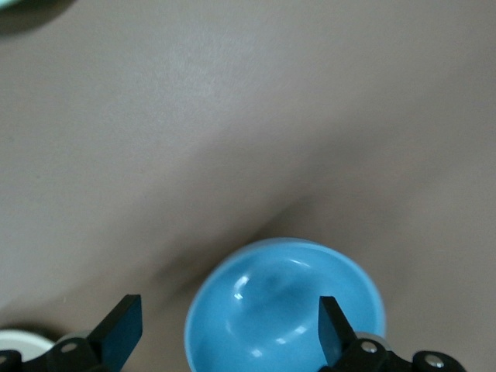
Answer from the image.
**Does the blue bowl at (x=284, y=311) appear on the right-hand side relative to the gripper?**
yes

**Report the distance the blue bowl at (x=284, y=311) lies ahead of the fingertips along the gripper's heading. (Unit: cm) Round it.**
Approx. 8 cm.

